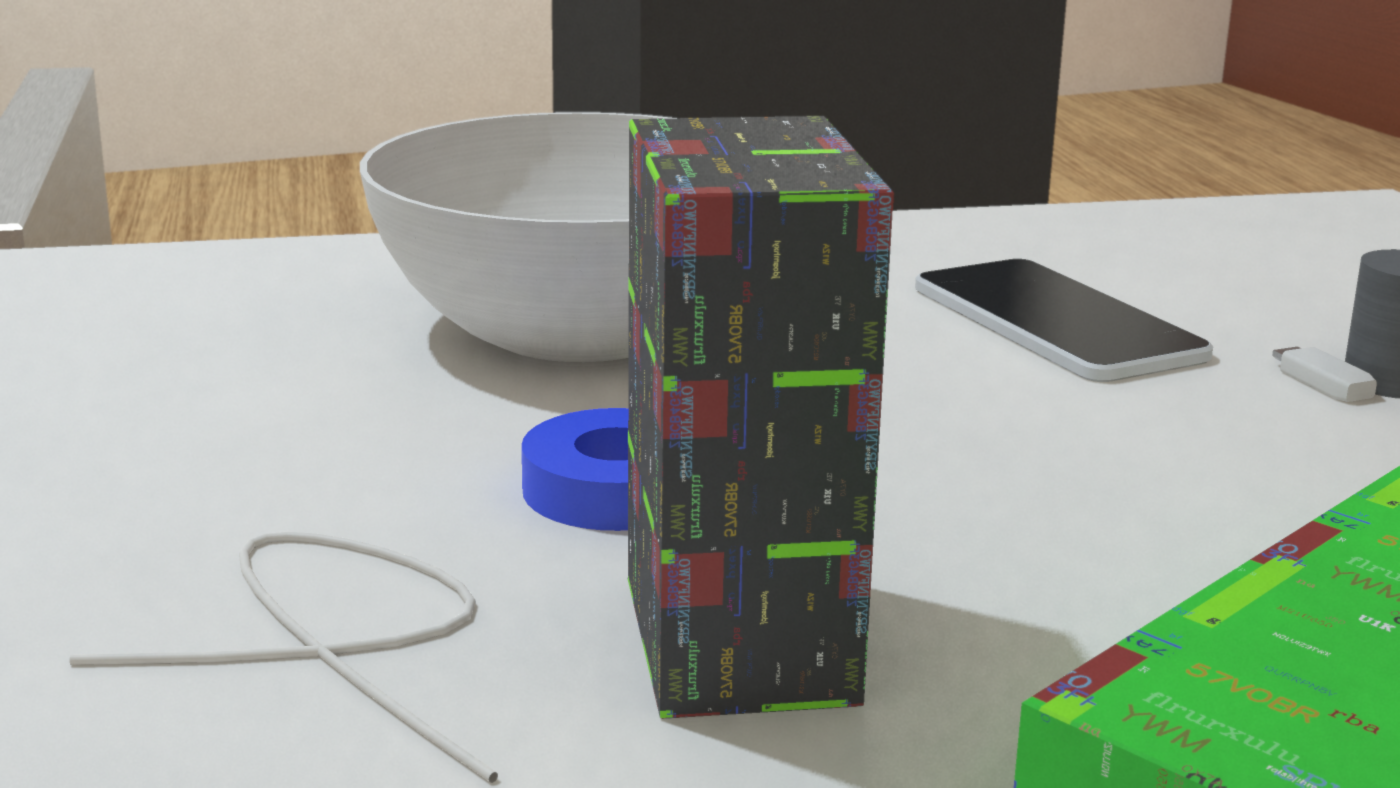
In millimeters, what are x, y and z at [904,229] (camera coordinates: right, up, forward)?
(115, 92, 1025)

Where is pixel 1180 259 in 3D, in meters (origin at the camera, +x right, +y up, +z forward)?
(0.258, 0.072, 0.981)

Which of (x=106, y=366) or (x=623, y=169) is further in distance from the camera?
(x=623, y=169)

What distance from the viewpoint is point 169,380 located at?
2.592ft

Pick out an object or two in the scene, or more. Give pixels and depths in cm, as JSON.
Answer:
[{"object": "phone", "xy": [1064, 320], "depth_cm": 85.9}, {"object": "box", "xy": [754, 410], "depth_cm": 50.9}]

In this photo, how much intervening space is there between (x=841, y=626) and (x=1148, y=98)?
14.215ft

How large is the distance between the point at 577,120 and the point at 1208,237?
364mm

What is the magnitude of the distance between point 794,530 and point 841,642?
0.041m

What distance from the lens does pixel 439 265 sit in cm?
77.0

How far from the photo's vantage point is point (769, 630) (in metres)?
0.535

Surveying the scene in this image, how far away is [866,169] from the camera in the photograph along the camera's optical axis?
0.511 meters

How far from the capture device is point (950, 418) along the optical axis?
0.765 meters

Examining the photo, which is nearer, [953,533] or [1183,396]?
[953,533]

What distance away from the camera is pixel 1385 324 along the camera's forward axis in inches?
31.02

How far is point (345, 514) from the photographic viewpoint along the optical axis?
66.9 cm

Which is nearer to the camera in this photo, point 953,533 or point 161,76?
point 953,533

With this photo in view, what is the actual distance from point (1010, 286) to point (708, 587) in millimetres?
422

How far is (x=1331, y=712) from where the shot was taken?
0.447 m
